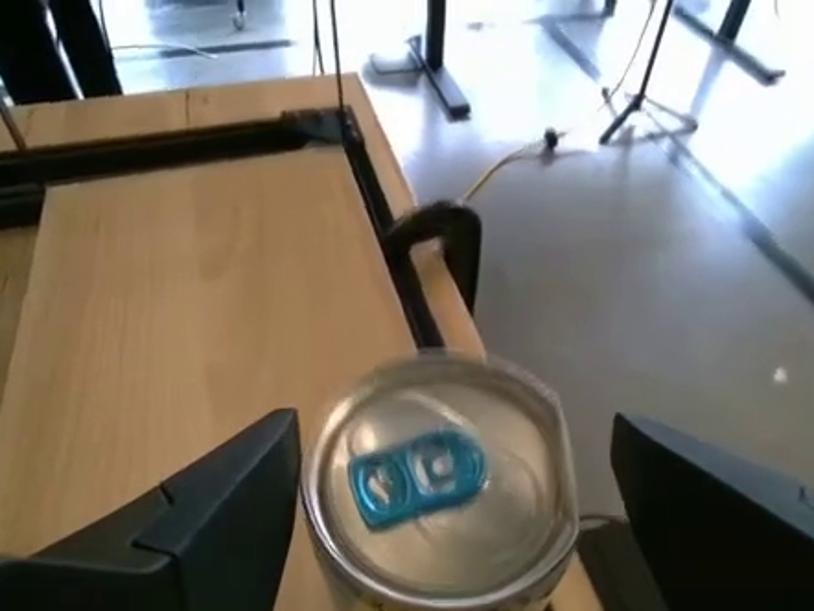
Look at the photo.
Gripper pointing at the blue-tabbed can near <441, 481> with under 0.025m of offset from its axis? Yes
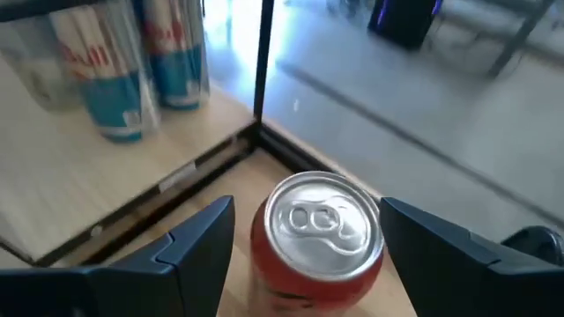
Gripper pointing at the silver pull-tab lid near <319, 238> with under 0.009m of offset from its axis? No
